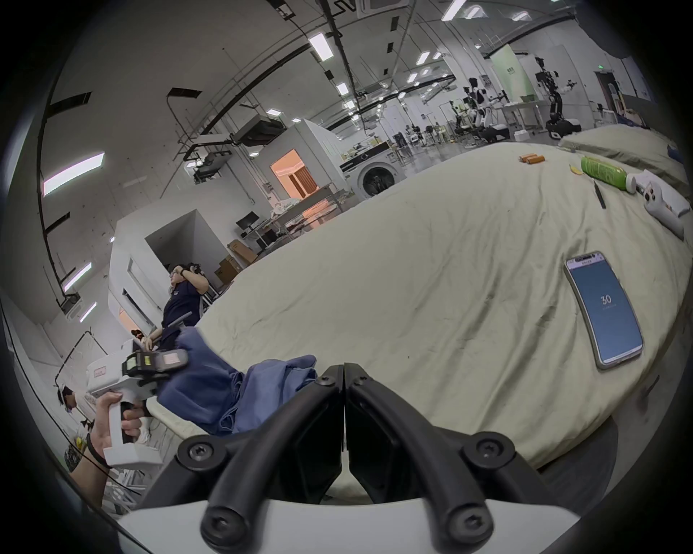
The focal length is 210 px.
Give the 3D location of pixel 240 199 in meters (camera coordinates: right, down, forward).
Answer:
(-3.716, -2.710, 6.230)

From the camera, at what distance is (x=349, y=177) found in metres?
2.07

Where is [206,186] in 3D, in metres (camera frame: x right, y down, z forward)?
(-4.472, -2.910, 5.128)

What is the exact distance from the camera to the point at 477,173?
0.57 metres

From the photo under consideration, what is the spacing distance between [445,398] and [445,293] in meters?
0.15

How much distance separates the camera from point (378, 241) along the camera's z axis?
542 millimetres

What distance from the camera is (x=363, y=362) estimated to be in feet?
0.86

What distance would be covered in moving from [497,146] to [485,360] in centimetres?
115.5

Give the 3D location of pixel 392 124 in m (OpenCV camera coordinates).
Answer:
(1.815, -6.119, 6.581)

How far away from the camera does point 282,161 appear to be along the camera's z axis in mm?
6492

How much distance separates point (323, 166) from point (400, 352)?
24.014 feet

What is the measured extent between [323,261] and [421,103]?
9017mm

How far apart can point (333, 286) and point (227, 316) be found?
1.834ft

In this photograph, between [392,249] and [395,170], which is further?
[395,170]

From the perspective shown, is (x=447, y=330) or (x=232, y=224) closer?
(x=447, y=330)

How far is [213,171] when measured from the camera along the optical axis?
5.36 m

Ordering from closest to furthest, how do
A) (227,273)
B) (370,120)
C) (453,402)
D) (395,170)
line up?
(453,402)
(395,170)
(227,273)
(370,120)

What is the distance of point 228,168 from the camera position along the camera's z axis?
583.4 centimetres

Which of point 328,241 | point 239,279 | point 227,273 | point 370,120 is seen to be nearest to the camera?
point 328,241

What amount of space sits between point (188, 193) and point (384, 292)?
22.052ft

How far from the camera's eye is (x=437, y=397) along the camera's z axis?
17.3cm

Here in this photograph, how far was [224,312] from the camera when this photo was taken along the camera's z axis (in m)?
0.82

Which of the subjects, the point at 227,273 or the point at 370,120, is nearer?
the point at 227,273
